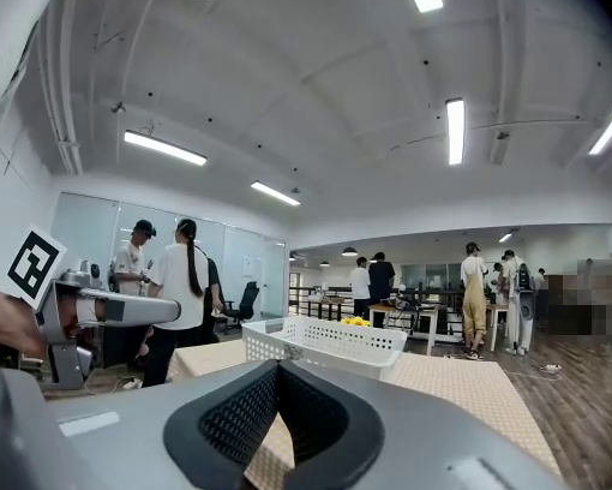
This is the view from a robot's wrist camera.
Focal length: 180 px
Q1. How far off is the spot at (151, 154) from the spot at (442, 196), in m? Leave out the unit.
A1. 5.62

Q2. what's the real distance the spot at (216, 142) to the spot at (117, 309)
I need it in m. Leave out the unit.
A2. 3.68

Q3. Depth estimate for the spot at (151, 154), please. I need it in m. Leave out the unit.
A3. 2.53

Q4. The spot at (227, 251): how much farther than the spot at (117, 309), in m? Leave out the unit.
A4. 3.64

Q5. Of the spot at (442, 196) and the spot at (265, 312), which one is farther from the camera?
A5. spot at (265, 312)

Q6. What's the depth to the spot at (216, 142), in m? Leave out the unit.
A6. 2.88

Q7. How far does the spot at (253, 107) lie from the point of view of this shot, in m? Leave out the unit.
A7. 2.43

